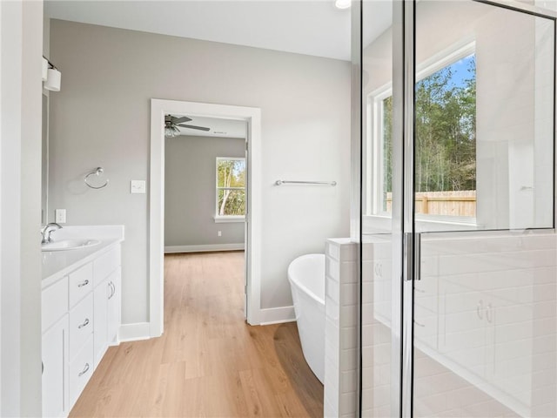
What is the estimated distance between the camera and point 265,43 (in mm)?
2719

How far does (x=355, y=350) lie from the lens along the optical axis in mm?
1256

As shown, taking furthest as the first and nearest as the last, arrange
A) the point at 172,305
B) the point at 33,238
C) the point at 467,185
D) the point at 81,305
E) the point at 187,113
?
the point at 172,305 > the point at 187,113 > the point at 81,305 > the point at 467,185 > the point at 33,238

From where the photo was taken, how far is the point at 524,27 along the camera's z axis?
1027 mm

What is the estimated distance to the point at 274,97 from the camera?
284 centimetres

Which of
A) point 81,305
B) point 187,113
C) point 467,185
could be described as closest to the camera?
point 467,185

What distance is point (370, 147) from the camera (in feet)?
3.97

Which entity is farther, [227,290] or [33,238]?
[227,290]

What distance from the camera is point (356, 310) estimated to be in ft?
4.13

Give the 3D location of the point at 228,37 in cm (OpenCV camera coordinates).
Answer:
(-44, -150, 259)

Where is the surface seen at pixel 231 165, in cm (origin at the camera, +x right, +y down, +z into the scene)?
(-107, -97, 672)

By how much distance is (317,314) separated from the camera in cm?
186

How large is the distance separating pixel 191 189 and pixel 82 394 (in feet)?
16.1

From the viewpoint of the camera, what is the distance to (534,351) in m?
1.05

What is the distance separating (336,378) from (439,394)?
15.5 inches

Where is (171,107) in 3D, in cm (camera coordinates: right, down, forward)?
(-92, -87, 256)

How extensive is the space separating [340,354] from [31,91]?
1322mm

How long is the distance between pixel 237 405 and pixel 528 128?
1893mm

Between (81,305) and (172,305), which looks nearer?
(81,305)

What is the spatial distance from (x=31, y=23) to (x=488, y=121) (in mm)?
1300

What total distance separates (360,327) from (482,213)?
0.64 meters

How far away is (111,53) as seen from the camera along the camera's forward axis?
2.46m

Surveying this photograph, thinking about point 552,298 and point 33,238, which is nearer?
point 33,238
